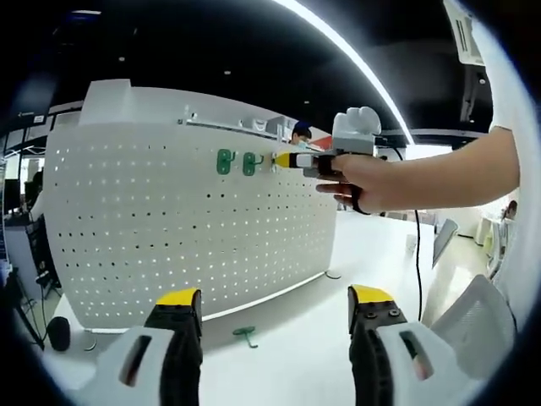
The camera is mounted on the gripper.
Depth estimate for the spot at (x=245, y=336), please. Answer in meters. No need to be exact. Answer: 0.27 metres
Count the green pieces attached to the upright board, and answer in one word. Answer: Two
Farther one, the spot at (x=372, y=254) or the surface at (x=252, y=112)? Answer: the surface at (x=252, y=112)
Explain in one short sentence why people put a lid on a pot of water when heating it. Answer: A lid traps heat so the water boils faster.
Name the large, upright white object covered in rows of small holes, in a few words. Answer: A pegboard.
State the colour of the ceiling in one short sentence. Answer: The ceiling is black.
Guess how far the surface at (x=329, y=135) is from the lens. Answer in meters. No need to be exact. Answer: 4.32 metres
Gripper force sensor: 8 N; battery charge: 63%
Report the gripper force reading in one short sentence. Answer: The gripper force reading is 8 N.
